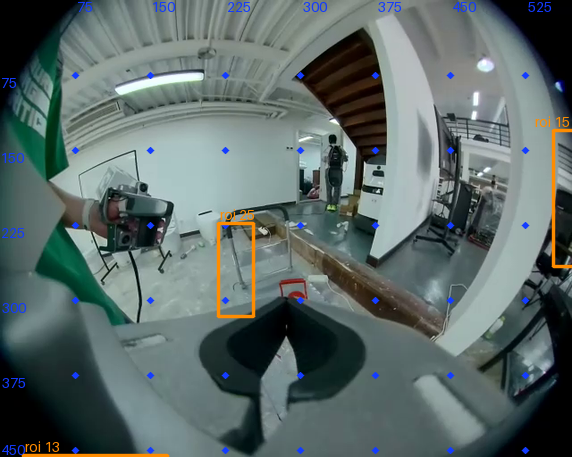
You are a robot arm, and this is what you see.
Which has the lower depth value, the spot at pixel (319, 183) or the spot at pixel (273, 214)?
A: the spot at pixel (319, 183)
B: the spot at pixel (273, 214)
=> B
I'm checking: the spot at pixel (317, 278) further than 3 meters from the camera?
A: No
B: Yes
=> A
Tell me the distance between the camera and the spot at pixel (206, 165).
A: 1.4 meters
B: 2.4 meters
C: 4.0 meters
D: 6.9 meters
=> B
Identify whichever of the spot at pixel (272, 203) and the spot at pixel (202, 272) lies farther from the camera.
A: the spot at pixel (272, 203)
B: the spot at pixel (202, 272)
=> A
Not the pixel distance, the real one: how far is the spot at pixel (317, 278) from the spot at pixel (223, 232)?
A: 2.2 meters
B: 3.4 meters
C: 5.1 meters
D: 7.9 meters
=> A
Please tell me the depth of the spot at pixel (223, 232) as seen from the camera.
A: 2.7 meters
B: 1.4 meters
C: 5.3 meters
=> A
